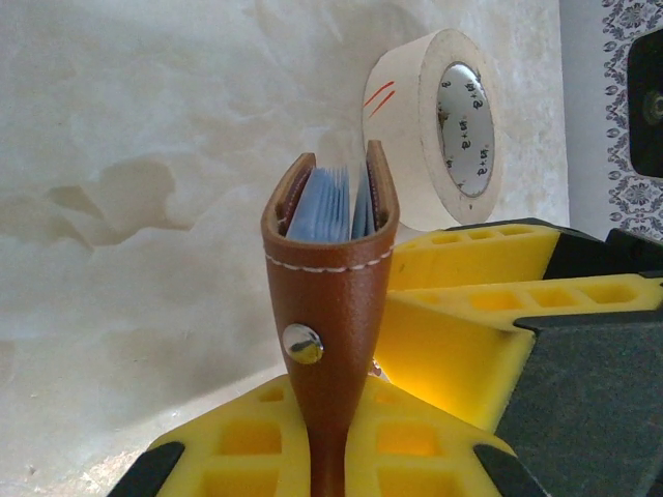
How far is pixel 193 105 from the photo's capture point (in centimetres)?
15.4

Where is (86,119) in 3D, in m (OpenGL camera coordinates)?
(-0.075, 0.042, -0.127)

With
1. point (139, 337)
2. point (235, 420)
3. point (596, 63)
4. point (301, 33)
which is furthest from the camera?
point (596, 63)

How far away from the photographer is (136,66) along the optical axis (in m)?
0.139

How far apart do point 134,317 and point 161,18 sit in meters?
0.107

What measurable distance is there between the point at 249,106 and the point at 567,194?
20.68 inches

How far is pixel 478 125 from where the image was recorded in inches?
10.88

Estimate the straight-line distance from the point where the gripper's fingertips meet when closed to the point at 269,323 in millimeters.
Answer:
90

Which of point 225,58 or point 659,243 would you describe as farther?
point 225,58

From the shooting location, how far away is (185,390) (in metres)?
0.151

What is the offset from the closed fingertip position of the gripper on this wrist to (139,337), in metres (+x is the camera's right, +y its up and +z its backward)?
(-0.064, 0.005, -0.045)

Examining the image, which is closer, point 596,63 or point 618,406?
point 618,406

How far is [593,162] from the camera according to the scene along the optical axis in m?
0.585

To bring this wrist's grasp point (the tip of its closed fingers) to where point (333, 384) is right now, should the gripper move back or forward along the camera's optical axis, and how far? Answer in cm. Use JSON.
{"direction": "back", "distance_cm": 3.0}

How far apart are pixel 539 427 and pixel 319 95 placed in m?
0.173

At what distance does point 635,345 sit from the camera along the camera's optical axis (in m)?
0.075

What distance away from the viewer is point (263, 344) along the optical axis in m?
0.178

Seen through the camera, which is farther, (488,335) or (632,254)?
(632,254)

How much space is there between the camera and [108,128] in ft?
0.434

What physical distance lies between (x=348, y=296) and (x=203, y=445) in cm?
3.3

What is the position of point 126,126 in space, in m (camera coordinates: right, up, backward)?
(-0.067, 0.042, -0.136)

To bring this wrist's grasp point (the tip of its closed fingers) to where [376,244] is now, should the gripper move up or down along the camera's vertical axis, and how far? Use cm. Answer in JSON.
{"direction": "up", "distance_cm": 3.5}

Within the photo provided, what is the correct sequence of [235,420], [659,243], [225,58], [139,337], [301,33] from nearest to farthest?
[235,420]
[659,243]
[139,337]
[225,58]
[301,33]

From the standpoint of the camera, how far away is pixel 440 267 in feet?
0.451

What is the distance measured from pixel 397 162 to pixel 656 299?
0.494 ft

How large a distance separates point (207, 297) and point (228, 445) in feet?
0.313

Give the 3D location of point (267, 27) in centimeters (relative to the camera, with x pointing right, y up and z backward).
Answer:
(-2.5, 10.0, -18.0)
